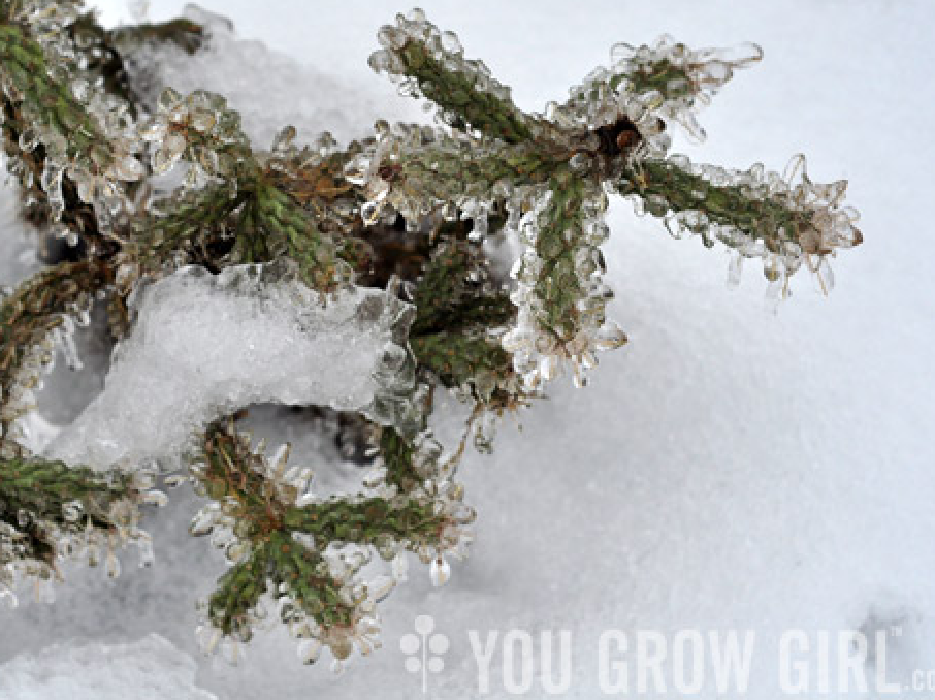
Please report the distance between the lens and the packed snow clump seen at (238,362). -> Estimated at 38.4 centimetres.
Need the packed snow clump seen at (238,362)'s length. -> My estimate is 9.5 centimetres.
